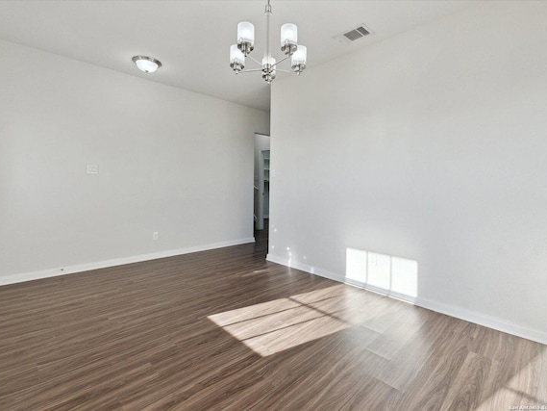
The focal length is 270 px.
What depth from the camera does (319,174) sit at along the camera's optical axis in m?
3.61

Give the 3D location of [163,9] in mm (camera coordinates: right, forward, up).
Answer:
(-1028, 2546, 1849)

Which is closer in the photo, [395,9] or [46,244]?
[395,9]

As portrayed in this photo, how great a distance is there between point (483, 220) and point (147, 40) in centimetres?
398

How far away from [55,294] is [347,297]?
3.23 m

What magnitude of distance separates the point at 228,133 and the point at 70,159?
261 centimetres

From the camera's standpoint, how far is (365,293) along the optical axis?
9.86 ft

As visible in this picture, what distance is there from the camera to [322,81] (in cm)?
353

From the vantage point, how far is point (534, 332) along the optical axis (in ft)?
6.68

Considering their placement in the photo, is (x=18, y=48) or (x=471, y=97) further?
(x=18, y=48)

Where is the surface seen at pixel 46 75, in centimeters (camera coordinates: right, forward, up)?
(-287, 349, 165)

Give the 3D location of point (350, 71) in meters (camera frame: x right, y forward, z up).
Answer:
(0.95, 3.22, 1.64)

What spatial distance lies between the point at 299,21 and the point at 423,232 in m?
2.46

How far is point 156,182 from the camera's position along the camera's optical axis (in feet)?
14.8

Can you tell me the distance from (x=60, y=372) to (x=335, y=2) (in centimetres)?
353

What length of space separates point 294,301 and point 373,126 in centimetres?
215

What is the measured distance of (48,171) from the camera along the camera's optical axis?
354cm

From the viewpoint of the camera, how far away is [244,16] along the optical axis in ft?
8.53

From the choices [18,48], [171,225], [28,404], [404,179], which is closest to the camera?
[28,404]

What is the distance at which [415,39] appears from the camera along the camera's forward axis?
8.73 ft

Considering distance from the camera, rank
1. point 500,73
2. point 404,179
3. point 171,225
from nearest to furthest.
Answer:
point 500,73 < point 404,179 < point 171,225

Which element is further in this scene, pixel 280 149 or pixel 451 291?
pixel 280 149

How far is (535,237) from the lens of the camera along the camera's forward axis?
203cm
